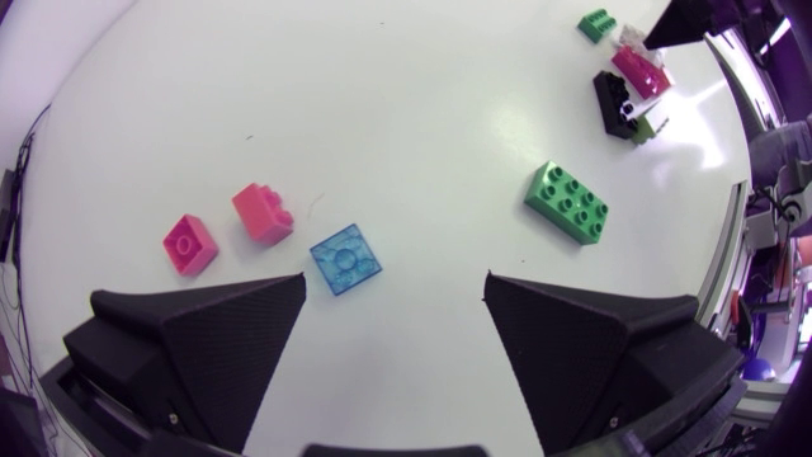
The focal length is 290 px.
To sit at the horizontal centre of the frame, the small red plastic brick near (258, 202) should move right.
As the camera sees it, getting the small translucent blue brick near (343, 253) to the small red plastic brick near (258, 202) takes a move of 5 cm to the left, 3 cm up and 1 cm back.
